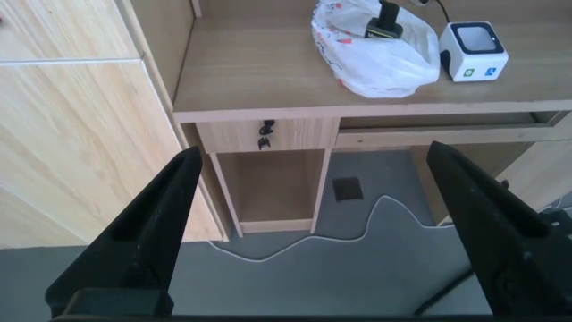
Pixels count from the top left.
Along the optical axis, what's the offset from the point at <103, 300> to the point at <542, 106>? Tell me briefly.
Answer: Something like 53.0 cm.
what depth is the point at <522, 262> at
Answer in a sentence.
Answer: It's 7.7 cm away.
Tell me which of the point at <420, 64> and the point at <202, 131> is more distant from the lens. Answer in a sentence.
Answer: The point at <202, 131> is the farther one.
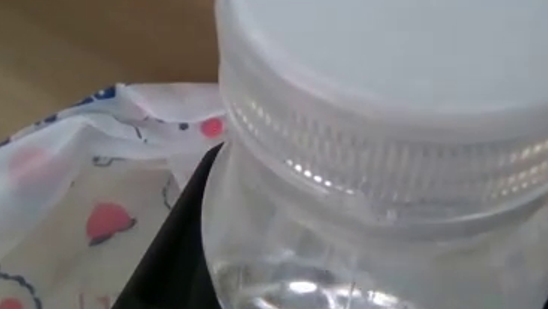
Along the optical axis, what's the offset from the point at <141, 99> to the point at <84, 23>? Tell me briefly.
Answer: Something like 13.4 cm.
what depth is the point at <0, 220> at
Answer in a sentence.
Answer: It's 25.0 cm away.
Tell me which of the point at <57, 282> and the point at <48, 45> is more distant from the lens. Answer in a sentence.
Answer: The point at <48, 45> is the farther one.
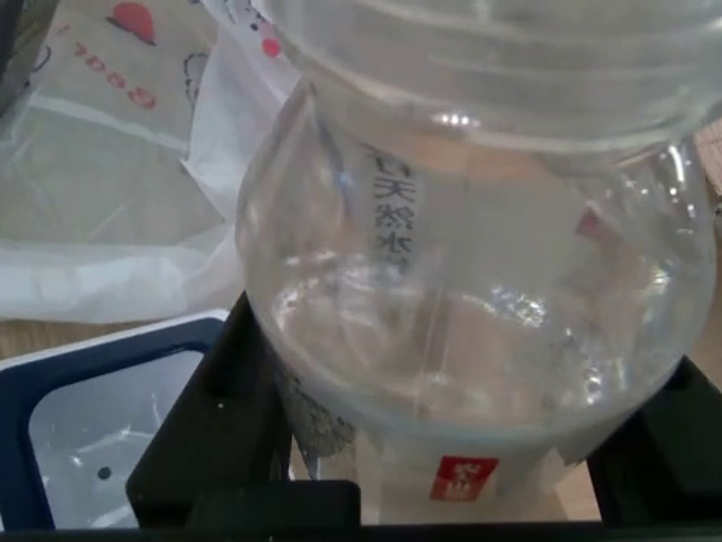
Along the optical axis, what's the offset from the point at <27, 447> to the point at <98, 229>? Tell me briefly.
Answer: Something like 9.0 cm.
what depth is the point at <124, 232> at
Answer in a sentence.
Answer: It's 25.3 cm away.
Tell me which of the point at <242, 60> and the point at <41, 83> is more distant from the lens. Answer in a sentence.
Answer: The point at <242, 60> is the farther one.
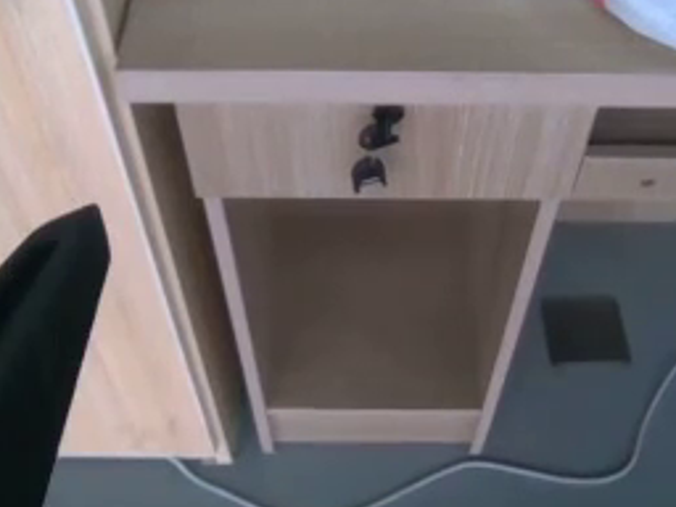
Along the optical axis, what's the offset from the point at <122, 402> to the point at <215, 471>? Tell me briefly.
Answer: Something like 19.5 cm.
what depth is the point at <492, 392> at
Answer in a sentence.
Answer: It's 97.7 cm away.
Tell me which of the point at <650, 450> and the point at <130, 125> is more distant from the lens. Answer in a sentence.
Answer: The point at <650, 450> is the farther one.
